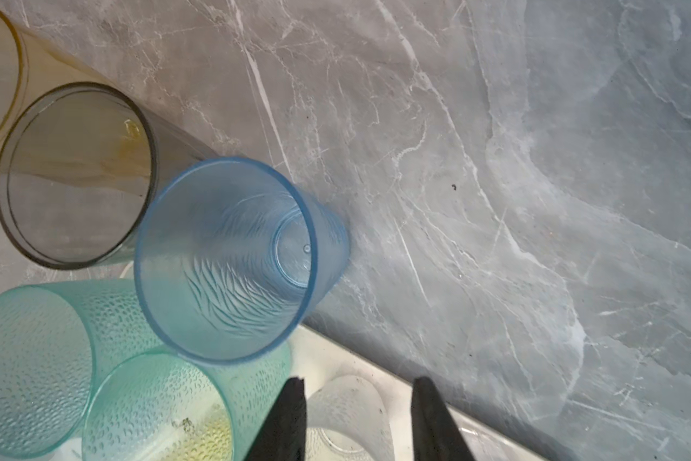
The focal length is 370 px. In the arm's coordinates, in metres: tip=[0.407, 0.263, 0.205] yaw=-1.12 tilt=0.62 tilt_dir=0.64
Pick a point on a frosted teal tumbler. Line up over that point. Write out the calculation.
Frosted teal tumbler: at (50, 337)
Spot straight below the gripper: (393, 294)
Gap right in the picture ≈ -0.168 m
Gap up in the picture ≈ -0.008 m
Picture right, in the arm's axes = (cos(yaw), sin(yaw)) = (cos(-1.12), sin(-1.12)) = (0.436, -0.900)
Picture up, in the arm's axes = (-sin(yaw), cos(yaw)) = (0.900, 0.436)
Move = gap right · picture right + gap up · picture up = -0.168 · (0.436, -0.900) + (-0.008) · (0.900, 0.436) = (-0.080, 0.148) m
Goal = tip + move = (0.407, 0.263) + (-0.080, 0.148) = (0.327, 0.411) m
Distance to move = √((-0.080)² + 0.148²) = 0.168 m
Lined up before the move (within 0.02 m)? 0.168 ≥ 0.02, so no
